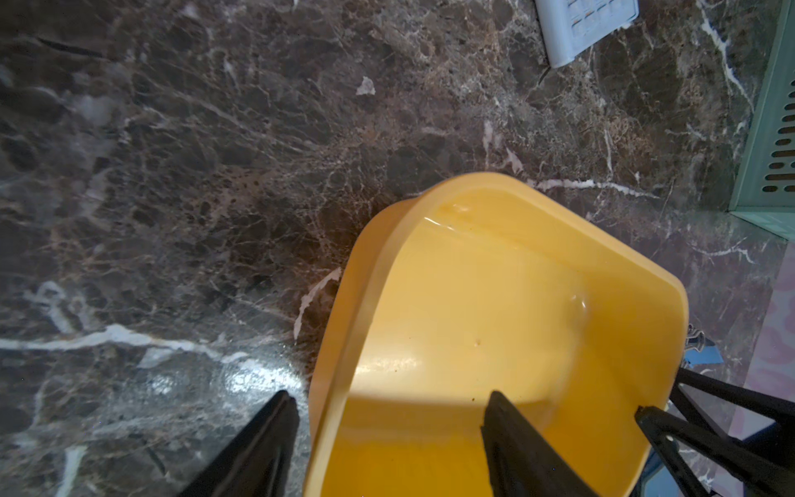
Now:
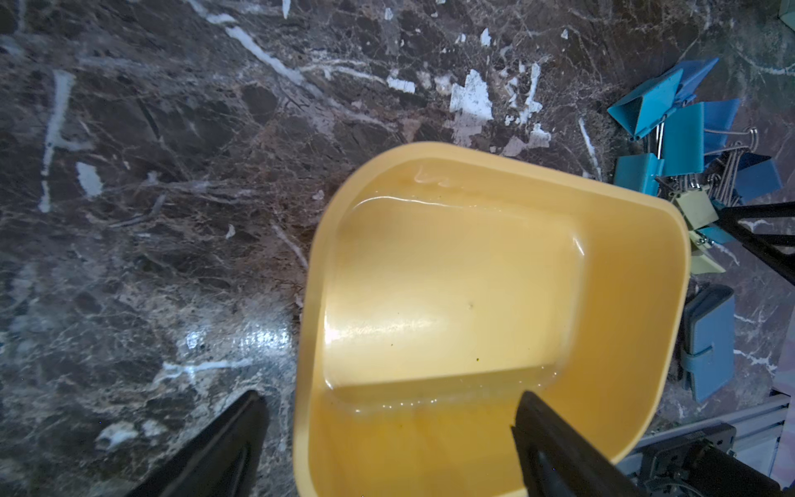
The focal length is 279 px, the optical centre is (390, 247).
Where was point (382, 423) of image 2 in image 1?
out of view
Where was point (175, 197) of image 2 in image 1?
out of view
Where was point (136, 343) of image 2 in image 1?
out of view
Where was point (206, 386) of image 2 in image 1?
out of view
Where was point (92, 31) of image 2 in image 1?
[112, 404]
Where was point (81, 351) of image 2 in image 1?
out of view
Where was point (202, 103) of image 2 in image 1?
[212, 433]
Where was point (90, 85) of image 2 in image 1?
[104, 451]
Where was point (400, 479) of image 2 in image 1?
out of view
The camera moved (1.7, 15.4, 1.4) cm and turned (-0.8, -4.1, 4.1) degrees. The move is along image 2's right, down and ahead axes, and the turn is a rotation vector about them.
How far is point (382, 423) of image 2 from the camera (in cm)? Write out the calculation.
Same point in image 1: out of view, so can't triangulate
Estimated depth ≈ 17.4 cm
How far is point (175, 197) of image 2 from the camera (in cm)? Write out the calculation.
Same point in image 1: out of view, so can't triangulate
Estimated depth ≈ 13.3 cm
